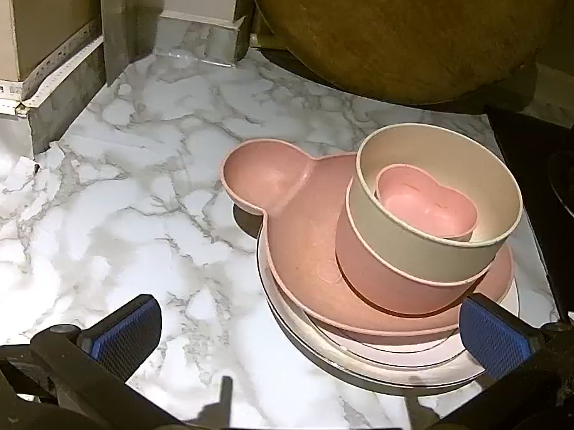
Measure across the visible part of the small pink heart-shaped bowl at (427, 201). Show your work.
Physical span ≈ 7.6 cm
Edges: (379, 175), (472, 230)
Span in the image = sqrt((472 - 379)^2 + (230 - 175)^2) = 108 px
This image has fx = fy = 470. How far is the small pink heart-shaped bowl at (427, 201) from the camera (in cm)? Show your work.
Distance = focal length * physical span / span in the image = 470 * 7.6 / 108 = 33.1 cm
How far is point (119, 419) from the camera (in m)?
0.07
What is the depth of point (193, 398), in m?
0.26
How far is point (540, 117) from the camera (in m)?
0.67
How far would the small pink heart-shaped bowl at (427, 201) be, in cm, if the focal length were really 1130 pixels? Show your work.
Distance = focal length * physical span / span in the image = 1130 * 7.6 / 108 = 79.5 cm
